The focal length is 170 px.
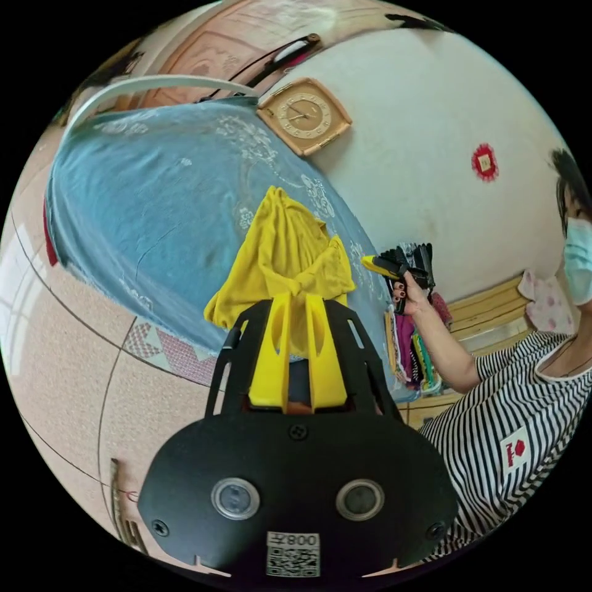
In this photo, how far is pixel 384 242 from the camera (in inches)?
49.66

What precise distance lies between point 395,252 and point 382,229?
20.3 cm

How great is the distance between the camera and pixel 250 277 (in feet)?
0.944

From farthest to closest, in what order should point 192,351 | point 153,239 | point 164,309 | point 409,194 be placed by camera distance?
point 409,194 > point 192,351 > point 164,309 > point 153,239

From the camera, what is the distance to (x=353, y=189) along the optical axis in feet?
3.212

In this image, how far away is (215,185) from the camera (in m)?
0.294

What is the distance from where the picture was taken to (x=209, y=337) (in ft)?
1.258

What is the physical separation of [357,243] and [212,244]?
2.854ft

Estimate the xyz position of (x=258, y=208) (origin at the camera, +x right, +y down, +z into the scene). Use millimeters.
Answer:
(-96, -224, 380)

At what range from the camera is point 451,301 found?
1.635 meters

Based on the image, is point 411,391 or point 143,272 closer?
point 143,272

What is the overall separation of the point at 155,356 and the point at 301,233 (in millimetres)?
744

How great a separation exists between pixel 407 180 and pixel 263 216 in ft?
3.599

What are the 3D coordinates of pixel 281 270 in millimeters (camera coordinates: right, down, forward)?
(-33, -62, 355)

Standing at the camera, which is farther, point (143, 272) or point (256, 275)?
point (256, 275)

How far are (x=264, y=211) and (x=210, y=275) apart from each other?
0.740 ft

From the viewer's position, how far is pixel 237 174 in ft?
1.167

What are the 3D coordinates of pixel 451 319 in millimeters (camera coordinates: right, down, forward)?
(1433, 175, 1225)

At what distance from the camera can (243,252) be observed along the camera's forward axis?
0.292 metres

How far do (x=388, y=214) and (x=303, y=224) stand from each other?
95.6cm

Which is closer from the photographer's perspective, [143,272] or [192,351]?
[143,272]

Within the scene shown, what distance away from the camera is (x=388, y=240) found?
1.243 meters

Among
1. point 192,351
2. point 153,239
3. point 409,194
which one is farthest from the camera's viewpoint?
point 409,194
